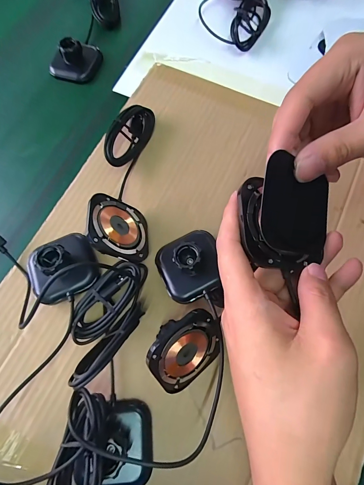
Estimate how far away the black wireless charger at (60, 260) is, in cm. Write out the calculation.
Opposite edges: (30, 282), (95, 255)
True span ≈ 6.2 cm
Span in the image = √((95 - 30)² + (282 - 255)²) = 70 px
Focal length ≈ 270 px
Distance from the camera = focal length × true span / span in the image = 270 × 6.2 / 70 = 23.9 cm
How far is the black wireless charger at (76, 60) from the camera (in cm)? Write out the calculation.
Opposite edges: (55, 54), (98, 70)
True span ≈ 5.9 cm
Span in the image = √((98 - 55)² + (70 - 54)²) = 46 px
Distance from the camera = focal length × true span / span in the image = 270 × 5.9 / 46 = 34.6 cm
